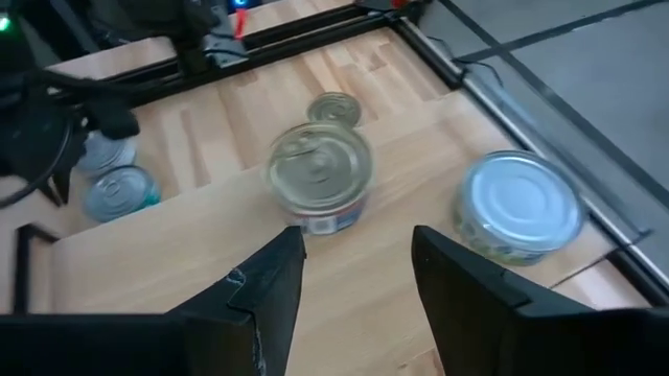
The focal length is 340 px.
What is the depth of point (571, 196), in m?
0.245
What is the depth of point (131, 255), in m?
0.270
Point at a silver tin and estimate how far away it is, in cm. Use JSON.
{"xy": [123, 191], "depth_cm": 44.4}
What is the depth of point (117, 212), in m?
0.430
